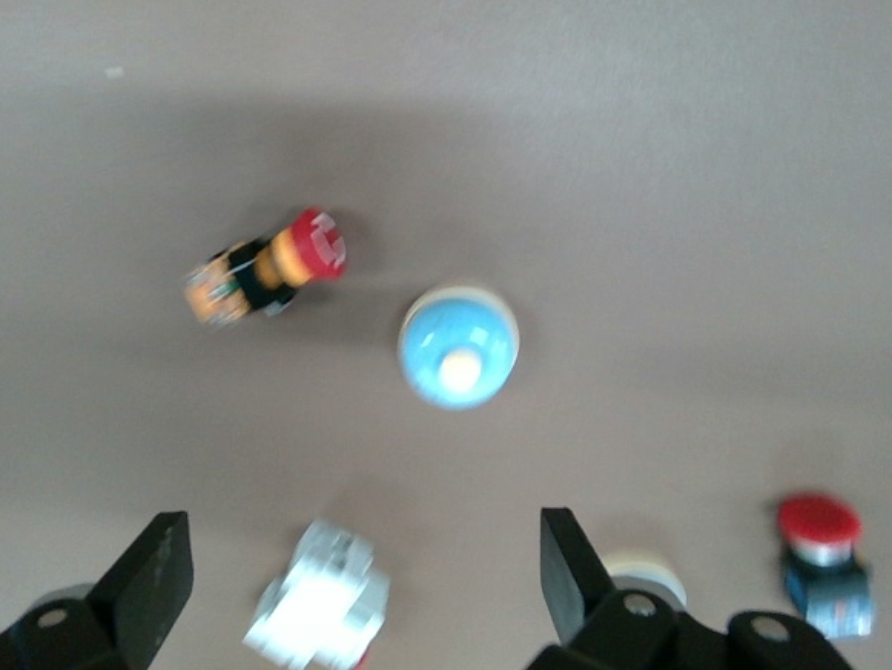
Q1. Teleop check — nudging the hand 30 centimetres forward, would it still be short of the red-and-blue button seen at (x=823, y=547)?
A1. No.

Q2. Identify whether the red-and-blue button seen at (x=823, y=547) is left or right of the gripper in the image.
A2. Right.

